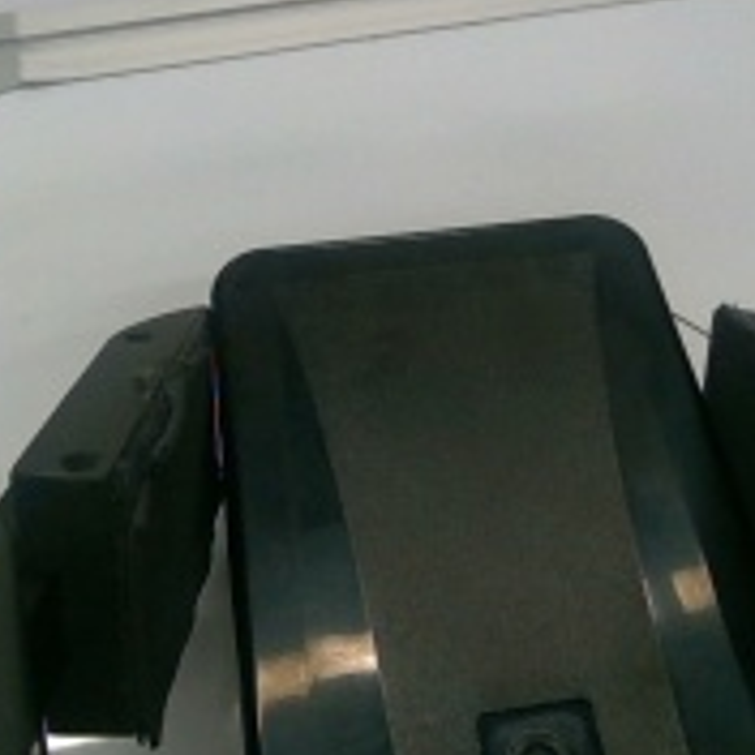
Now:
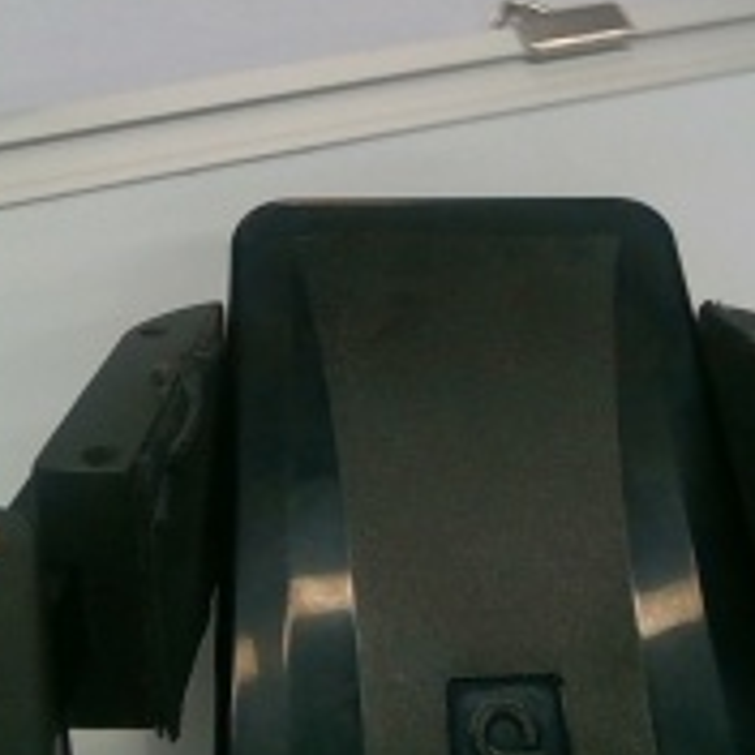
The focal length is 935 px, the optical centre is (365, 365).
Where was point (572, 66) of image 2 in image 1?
out of view
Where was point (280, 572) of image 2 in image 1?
moved
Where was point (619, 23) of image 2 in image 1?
out of view
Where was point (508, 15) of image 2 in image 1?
out of view
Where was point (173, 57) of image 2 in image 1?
out of view
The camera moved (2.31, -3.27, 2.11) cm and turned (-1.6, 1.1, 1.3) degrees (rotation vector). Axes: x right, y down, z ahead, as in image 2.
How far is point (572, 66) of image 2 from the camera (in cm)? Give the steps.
In image 1: out of view, so can't triangulate
Depth ≈ 15.4 cm
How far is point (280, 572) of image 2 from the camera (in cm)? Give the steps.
In image 1: it moved, so can't triangulate
Depth ≈ 7.7 cm
